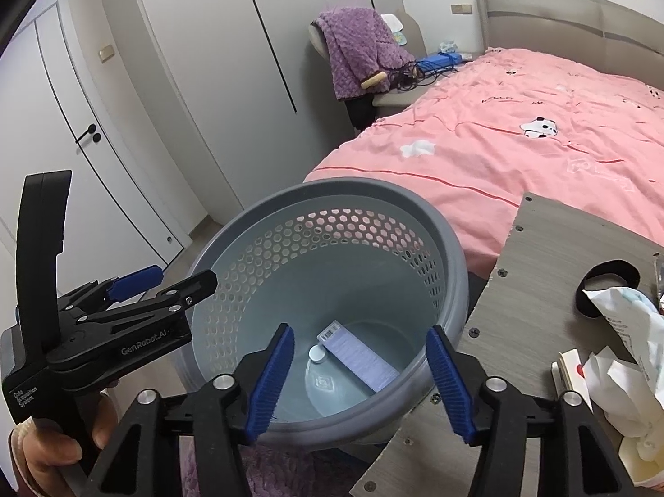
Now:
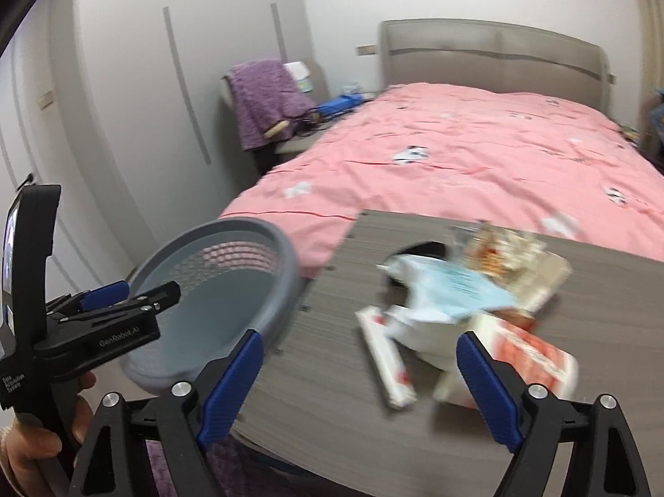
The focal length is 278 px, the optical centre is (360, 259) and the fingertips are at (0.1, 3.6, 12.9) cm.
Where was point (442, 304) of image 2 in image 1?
out of view
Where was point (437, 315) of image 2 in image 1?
out of view
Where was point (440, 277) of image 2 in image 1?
out of view
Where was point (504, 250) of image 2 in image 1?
out of view
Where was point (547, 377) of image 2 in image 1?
out of view
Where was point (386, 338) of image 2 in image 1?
[589, 397]
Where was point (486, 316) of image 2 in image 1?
out of view
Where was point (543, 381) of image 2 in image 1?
out of view
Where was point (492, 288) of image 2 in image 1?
out of view
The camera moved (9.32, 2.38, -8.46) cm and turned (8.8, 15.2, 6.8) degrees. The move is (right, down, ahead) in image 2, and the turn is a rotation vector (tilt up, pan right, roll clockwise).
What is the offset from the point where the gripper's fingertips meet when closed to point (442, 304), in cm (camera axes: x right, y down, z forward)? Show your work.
Match in image 1: out of view, so can't triangulate
Depth ~ 17.1 cm
Right of the camera ~ 5.2 cm
Down from the camera ~ 2.9 cm
From the fingertips = (right, down, depth) - fingertips = (5.2, 2.9, 17.1) - (0.1, 3.6, 12.9) = (5.1, -0.7, 4.2) cm
Would closing now pinch that exact spot? no
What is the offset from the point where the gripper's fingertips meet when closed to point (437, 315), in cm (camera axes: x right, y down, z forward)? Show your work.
Match in image 1: out of view, so can't triangulate
Depth ~ 16.5 cm
Right of the camera ~ 4.8 cm
Down from the camera ~ 3.4 cm
From the fingertips = (right, down, depth) - fingertips = (4.8, 3.4, 16.5) - (0.1, 3.6, 12.9) = (4.7, -0.2, 3.6) cm
Would closing now pinch that exact spot? no
